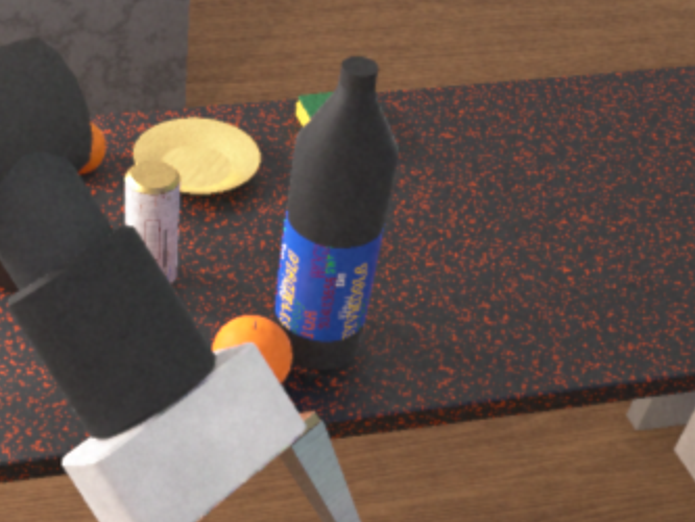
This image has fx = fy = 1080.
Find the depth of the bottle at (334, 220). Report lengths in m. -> roughly 0.93 m
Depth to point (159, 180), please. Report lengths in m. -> roughly 1.03 m
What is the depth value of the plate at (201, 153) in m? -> roughly 1.29 m
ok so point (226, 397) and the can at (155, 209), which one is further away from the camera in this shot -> the can at (155, 209)
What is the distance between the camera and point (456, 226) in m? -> roughly 1.25 m
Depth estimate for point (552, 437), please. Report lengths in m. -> roughly 2.25 m
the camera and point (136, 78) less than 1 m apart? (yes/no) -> no
